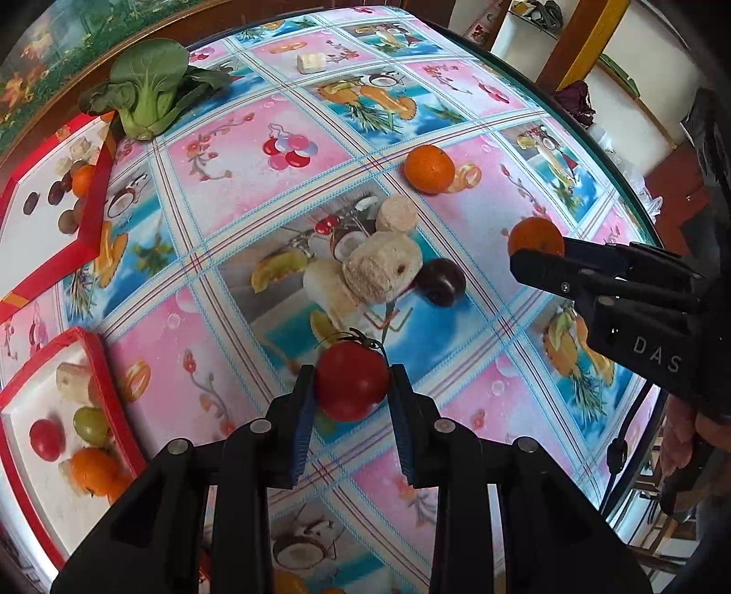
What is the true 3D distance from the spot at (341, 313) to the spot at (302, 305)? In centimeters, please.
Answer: 2.3 cm
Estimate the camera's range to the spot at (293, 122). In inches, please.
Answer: 8.1 in
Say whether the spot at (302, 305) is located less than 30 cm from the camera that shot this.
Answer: yep
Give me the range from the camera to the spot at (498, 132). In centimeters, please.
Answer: 22.9 cm
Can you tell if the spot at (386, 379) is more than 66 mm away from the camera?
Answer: yep
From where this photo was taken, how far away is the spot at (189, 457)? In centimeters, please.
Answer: 6.1 cm
